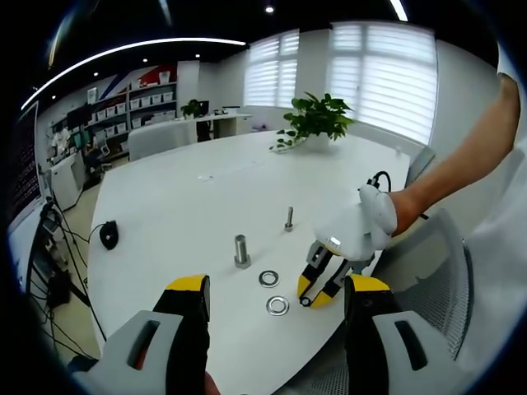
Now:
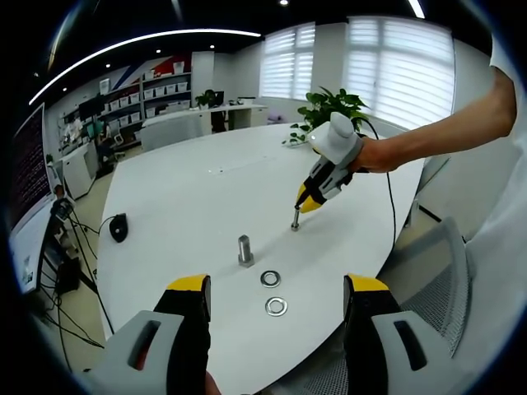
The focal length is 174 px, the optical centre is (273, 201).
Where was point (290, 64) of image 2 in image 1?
[274, 72]
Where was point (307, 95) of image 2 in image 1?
[292, 101]
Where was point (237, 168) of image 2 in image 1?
[226, 174]
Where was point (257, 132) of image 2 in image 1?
[244, 139]
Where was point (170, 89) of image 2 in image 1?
[155, 99]
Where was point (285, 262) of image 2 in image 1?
[283, 261]
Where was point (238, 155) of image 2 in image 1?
[226, 161]
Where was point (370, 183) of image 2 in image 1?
[357, 184]
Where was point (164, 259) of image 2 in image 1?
[157, 265]
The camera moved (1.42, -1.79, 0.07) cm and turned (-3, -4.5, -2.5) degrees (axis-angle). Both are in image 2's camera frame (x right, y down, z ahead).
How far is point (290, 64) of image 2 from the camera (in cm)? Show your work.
Match in image 1: (274, 72)
Lens distortion: too large to triangulate
Depth by eye ≈ 269.1 cm
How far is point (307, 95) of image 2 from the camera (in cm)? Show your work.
Match in image 1: (292, 101)
Lens distortion: too large to triangulate
Depth by eye ≈ 88.1 cm
